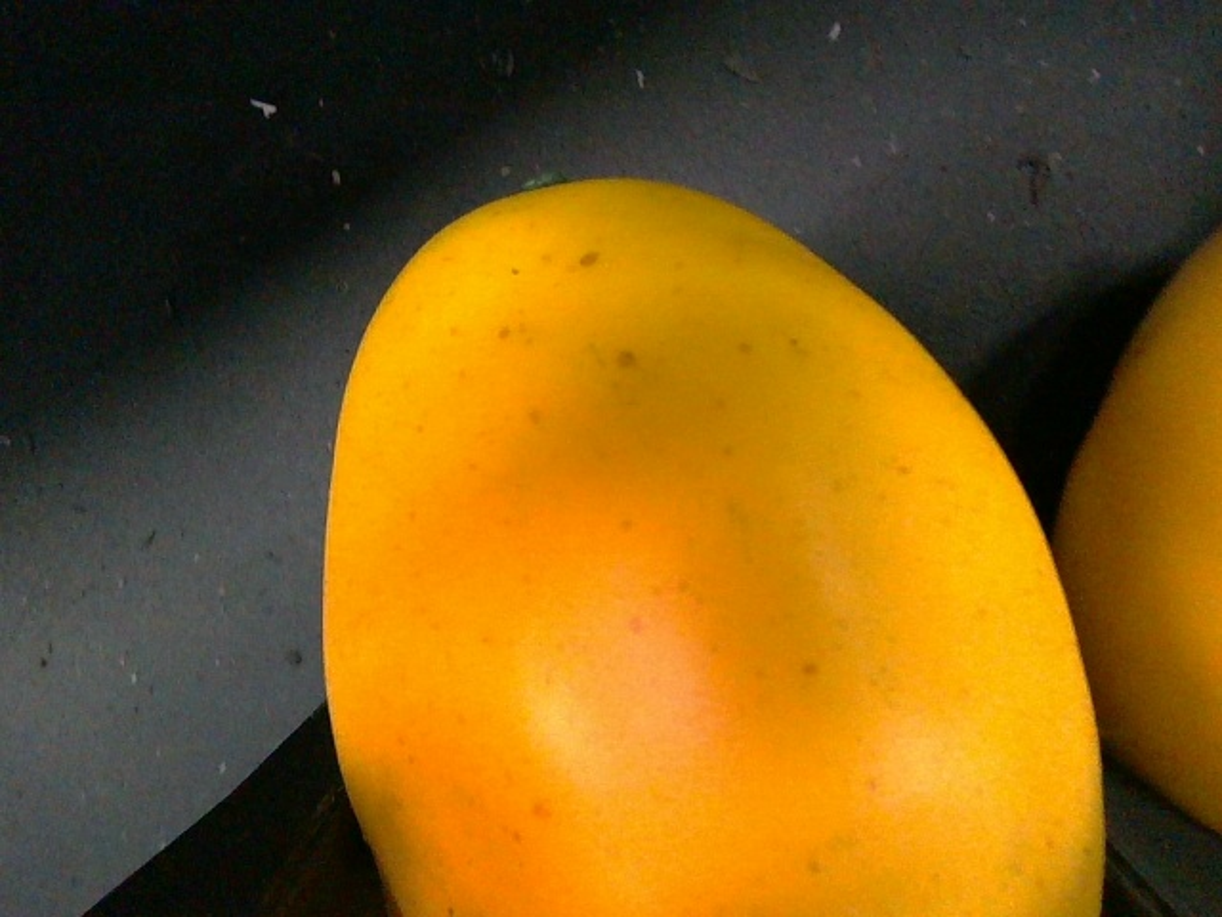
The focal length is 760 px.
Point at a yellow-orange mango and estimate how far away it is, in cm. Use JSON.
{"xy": [688, 574], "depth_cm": 5.6}
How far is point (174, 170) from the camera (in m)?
0.107
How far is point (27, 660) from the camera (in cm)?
11.8
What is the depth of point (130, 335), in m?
0.111
